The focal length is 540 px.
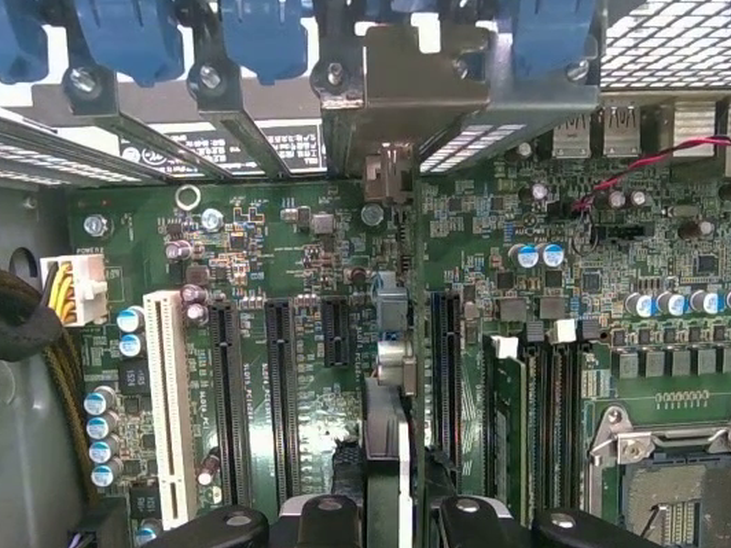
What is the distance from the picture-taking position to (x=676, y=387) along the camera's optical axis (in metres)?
0.21

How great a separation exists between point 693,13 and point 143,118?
107 millimetres

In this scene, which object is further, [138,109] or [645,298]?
[645,298]

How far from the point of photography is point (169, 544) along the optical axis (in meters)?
0.09

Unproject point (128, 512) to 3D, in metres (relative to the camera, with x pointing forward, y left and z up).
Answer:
(0.199, 0.090, -0.091)

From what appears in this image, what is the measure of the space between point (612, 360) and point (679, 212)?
62 mm

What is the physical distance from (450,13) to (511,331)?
139 mm

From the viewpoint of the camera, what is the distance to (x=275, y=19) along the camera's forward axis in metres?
0.08

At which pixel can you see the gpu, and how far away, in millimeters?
(386, 440), 132 millimeters

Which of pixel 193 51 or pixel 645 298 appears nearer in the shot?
pixel 193 51

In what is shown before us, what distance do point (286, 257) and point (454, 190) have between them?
0.219 feet

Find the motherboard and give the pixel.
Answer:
[294, 232]

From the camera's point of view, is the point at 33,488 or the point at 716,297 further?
the point at 716,297

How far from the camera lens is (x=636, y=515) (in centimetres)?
21.3

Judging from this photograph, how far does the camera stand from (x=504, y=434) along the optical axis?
0.634 feet

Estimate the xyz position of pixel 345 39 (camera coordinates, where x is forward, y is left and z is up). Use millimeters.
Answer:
(88, 3, 38)

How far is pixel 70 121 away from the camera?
95 millimetres

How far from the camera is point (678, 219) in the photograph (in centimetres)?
20.7

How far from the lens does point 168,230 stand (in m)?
0.20
